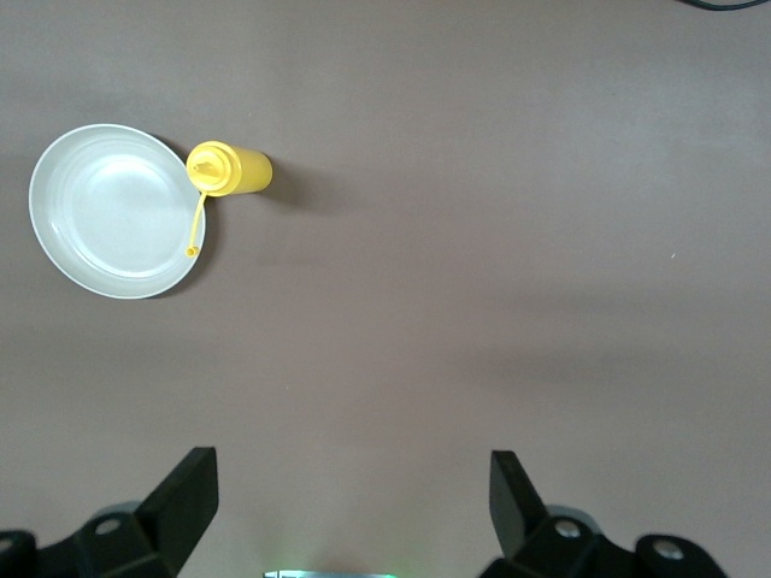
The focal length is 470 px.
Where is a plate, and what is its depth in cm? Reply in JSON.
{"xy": [113, 198], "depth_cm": 54.3}
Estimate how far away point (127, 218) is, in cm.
54.9
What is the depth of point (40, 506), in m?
0.643
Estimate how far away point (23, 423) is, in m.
0.615
